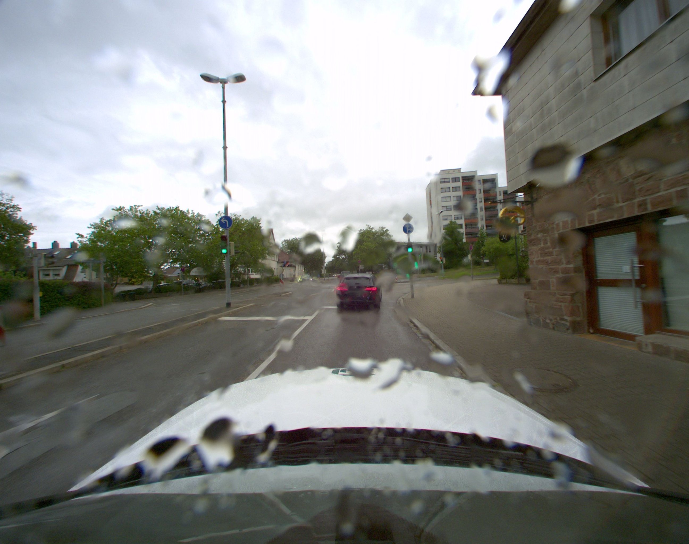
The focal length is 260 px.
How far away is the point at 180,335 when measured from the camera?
6.48 metres

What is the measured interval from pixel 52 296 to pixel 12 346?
0.81m

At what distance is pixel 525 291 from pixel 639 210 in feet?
8.96

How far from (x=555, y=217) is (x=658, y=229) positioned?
163 cm

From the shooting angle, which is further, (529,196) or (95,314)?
(529,196)

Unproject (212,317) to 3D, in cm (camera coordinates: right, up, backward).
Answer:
(-470, -158, -884)

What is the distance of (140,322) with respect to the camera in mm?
8671

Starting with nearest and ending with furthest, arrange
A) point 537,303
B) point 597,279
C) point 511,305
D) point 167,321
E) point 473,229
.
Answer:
1. point 597,279
2. point 537,303
3. point 167,321
4. point 511,305
5. point 473,229

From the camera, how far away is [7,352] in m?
3.82

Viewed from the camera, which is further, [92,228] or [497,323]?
[92,228]

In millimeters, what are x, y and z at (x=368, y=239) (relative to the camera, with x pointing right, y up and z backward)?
(5711, 9146, -77166)

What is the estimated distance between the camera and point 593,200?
458 cm

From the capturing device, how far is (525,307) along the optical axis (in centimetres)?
625

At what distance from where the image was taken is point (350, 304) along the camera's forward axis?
10.2 m

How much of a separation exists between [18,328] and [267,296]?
514 inches

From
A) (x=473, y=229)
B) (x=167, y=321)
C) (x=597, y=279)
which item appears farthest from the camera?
(x=473, y=229)

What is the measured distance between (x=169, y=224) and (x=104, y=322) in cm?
3568

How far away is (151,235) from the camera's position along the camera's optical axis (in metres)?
31.4

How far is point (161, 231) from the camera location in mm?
32232

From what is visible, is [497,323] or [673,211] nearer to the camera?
[673,211]

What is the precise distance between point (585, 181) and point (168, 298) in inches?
1551

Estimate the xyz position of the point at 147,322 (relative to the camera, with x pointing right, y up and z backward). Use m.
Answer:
(-6.77, -1.71, -8.67)

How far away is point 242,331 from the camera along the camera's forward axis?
667 centimetres
